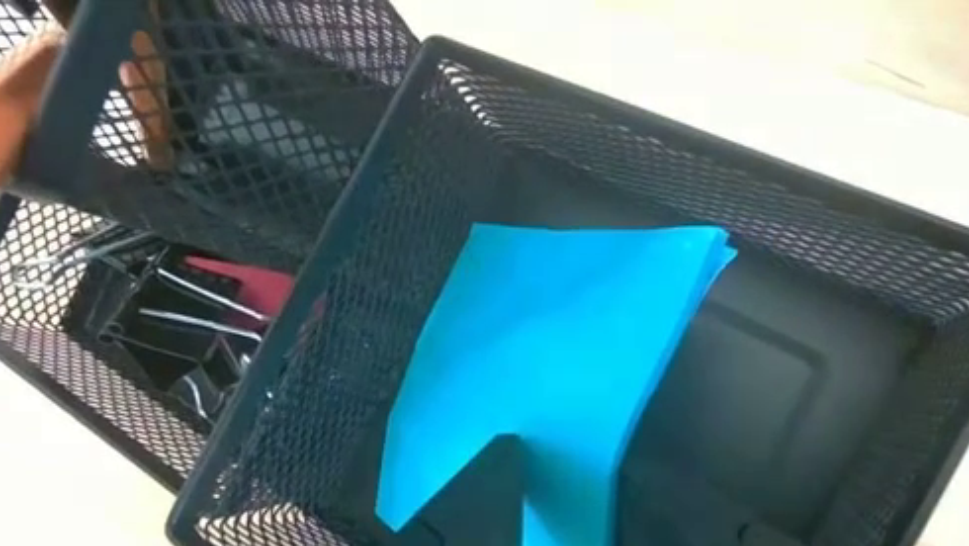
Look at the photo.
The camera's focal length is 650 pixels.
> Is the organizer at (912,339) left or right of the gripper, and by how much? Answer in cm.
That's 7.0 centimetres to the right.
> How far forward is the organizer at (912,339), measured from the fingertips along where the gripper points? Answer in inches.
Around 1.1 inches forward.
